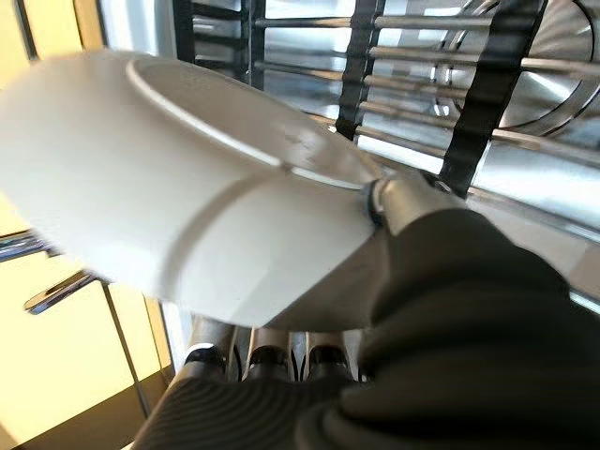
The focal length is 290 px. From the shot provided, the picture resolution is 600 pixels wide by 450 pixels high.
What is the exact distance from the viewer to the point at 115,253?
70mm

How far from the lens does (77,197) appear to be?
0.071m

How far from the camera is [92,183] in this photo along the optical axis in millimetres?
72

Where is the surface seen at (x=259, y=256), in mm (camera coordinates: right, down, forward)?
(-9, 8, 74)

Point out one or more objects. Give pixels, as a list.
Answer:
- white plate [187,187]

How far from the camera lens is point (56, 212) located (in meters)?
0.071

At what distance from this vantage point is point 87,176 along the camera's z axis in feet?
0.237

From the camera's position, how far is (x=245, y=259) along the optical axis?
0.241ft

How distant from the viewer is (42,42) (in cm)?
27.3

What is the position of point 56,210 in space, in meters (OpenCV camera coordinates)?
(-0.058, -0.004, 0.071)

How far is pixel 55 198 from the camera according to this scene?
71mm
